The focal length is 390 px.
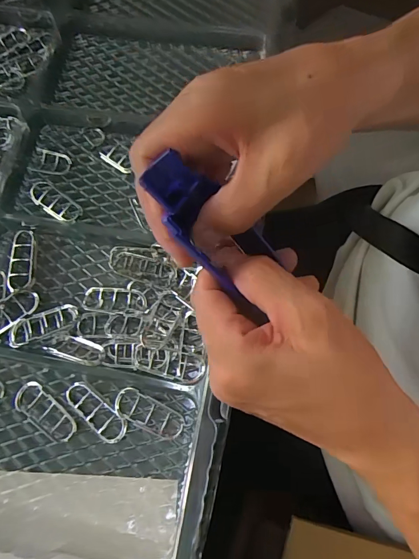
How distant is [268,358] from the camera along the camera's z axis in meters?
0.19

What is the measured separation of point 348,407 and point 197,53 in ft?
1.11

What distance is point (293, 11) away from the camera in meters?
0.35

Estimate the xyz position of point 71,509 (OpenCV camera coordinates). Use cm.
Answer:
(-9.7, 16.0, 27.0)

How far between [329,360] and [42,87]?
0.36 metres

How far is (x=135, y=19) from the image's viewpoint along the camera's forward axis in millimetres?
386

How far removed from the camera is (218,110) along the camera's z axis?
17.8 centimetres

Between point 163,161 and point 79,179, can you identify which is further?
point 79,179

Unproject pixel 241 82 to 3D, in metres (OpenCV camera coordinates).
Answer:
(0.015, -0.090, 0.177)

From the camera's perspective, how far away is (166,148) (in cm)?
19.3

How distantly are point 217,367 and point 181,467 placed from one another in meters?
0.12

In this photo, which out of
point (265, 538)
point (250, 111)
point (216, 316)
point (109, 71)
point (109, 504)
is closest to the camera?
point (250, 111)

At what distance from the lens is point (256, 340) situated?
0.19 meters

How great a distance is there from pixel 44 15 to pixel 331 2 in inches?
24.07

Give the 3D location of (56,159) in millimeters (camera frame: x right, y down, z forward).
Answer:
(-135, -106, 344)

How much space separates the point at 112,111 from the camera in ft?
1.18

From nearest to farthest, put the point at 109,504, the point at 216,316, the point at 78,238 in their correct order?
the point at 216,316
the point at 109,504
the point at 78,238

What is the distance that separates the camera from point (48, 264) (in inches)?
12.71

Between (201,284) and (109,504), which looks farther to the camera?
(109,504)

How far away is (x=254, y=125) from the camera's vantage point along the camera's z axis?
7.15 inches

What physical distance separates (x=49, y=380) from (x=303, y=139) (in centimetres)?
24.6

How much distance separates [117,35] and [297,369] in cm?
36.4

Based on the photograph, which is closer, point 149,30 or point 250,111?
point 250,111
